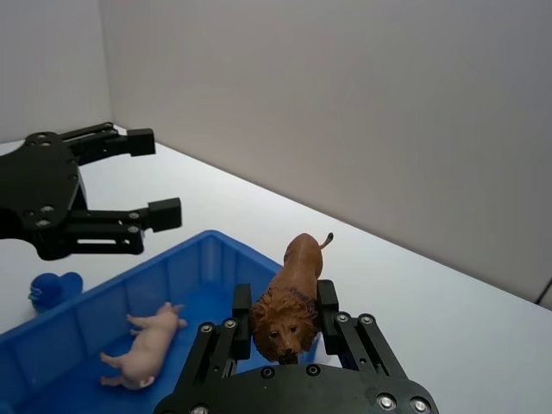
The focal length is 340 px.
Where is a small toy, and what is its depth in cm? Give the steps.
Pixel: (141, 366)
Endpoints: (116, 385), (165, 302)
Size in the image = √((165 − 116)² + (385 − 302)²) = 96 px
Actual size ≈ 8.8 cm
Distance from the camera = focal length × actual size / size in the image = 340 × 8.8 / 96 = 31.2 cm
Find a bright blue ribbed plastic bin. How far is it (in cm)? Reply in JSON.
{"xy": [53, 368], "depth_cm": 28.8}
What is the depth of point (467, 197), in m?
0.46
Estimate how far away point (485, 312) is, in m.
0.43
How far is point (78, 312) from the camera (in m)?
0.29
